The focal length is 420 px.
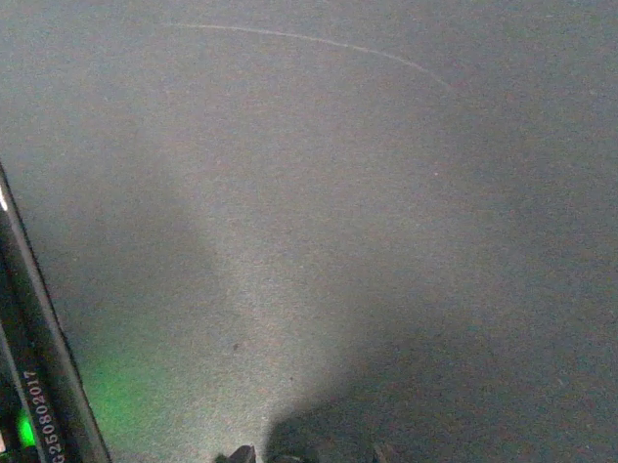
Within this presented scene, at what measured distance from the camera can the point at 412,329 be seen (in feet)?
0.38

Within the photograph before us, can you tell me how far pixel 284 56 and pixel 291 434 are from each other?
0.386 ft

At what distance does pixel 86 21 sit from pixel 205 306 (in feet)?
0.41

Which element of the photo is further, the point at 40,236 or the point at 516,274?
the point at 40,236

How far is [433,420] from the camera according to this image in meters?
0.11

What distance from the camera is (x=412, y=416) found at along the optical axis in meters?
0.11

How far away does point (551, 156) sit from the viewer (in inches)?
4.61

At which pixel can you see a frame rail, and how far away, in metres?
(0,289), 0.136 metres

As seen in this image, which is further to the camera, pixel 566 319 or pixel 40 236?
pixel 40 236

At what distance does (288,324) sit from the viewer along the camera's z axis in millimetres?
123

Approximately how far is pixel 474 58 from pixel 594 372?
9.2 centimetres

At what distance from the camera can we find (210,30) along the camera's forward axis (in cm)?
14.9

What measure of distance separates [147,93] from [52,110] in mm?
40

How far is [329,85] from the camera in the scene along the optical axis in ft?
0.44

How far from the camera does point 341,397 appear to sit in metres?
0.12

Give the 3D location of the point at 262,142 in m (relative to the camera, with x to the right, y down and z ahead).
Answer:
(-0.015, -0.029, 0.136)

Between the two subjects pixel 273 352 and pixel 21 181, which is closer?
pixel 273 352

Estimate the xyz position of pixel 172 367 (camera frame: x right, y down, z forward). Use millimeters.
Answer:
(-42, 42, 128)
